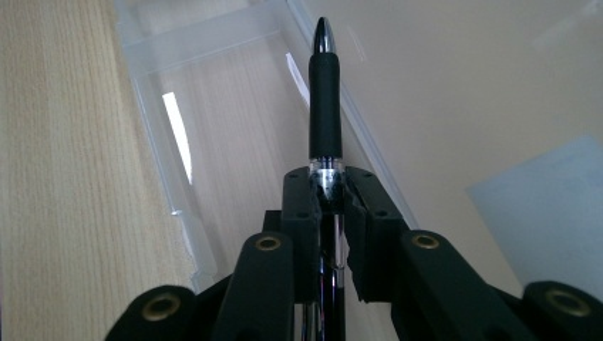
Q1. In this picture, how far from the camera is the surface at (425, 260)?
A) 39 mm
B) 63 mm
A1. B) 63 mm

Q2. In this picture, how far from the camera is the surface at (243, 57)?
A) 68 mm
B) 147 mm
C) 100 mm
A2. B) 147 mm

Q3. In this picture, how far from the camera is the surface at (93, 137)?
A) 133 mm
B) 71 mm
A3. A) 133 mm

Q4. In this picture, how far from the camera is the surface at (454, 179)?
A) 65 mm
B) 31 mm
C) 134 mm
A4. C) 134 mm

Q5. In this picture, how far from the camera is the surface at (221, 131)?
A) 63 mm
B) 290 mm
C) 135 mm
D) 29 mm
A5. C) 135 mm

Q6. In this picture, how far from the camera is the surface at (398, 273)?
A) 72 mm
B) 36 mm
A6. A) 72 mm

